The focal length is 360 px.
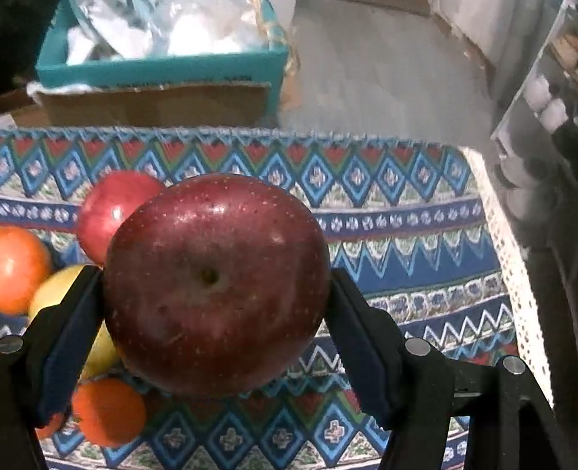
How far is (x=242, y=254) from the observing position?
3.61 inches

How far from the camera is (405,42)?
1285 millimetres

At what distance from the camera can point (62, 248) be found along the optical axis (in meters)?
0.25

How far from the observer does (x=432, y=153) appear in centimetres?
33.9

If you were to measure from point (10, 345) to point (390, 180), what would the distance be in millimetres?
319

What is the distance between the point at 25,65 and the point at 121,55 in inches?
16.52

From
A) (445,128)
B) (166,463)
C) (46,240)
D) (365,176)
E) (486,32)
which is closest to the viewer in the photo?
(166,463)

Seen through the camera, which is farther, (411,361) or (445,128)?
(445,128)

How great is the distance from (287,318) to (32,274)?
0.19 meters

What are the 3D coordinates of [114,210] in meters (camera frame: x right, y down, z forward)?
(-0.106, -0.013, 0.204)

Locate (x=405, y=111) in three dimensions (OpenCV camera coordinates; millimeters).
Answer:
(370, -360, 1034)

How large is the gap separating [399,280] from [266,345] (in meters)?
0.23

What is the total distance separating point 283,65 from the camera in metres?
0.46

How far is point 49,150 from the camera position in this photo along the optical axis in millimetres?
266

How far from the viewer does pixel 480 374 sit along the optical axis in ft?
0.26

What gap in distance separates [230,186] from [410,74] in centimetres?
127.1

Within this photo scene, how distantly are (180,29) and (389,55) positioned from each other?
39.52 inches

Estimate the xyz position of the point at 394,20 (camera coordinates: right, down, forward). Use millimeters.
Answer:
(520, -919, 1383)

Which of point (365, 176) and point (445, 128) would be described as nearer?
point (365, 176)

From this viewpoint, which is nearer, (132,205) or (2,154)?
(132,205)

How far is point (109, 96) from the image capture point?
16.51 inches

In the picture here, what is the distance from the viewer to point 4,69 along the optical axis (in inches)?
22.09

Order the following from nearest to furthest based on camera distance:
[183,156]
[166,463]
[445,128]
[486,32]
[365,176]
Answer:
[166,463] → [183,156] → [365,176] → [445,128] → [486,32]
